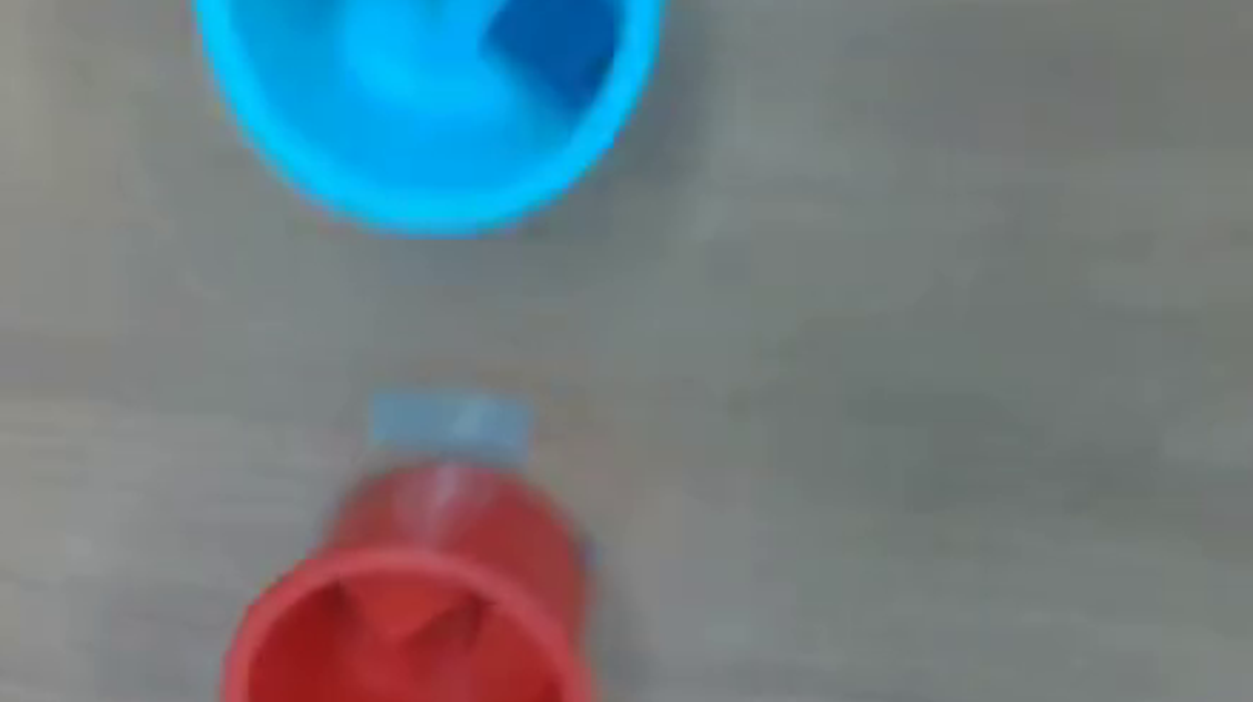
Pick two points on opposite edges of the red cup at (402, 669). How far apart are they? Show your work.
Actual size ≈ 9.1 cm
Opposite edges: (226, 669), (586, 669)
Size in pixels = 586 - 226 = 360 px
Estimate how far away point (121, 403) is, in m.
0.49
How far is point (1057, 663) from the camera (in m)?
0.50
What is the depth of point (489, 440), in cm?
48.7
